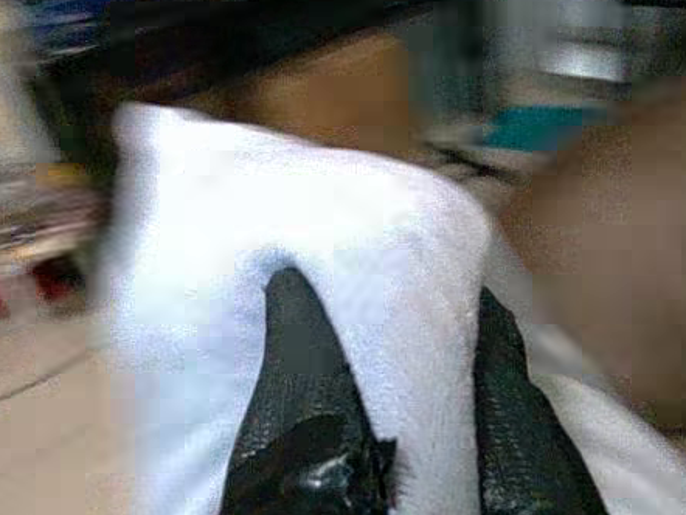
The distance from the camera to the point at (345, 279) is 73 mm.
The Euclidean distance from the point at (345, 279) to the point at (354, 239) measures 7 mm.
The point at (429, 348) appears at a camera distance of 65 mm.
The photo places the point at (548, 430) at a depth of 63 mm.
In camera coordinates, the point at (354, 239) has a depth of 78 mm.
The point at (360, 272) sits 73 mm from the camera.
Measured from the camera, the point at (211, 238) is 109 mm away.
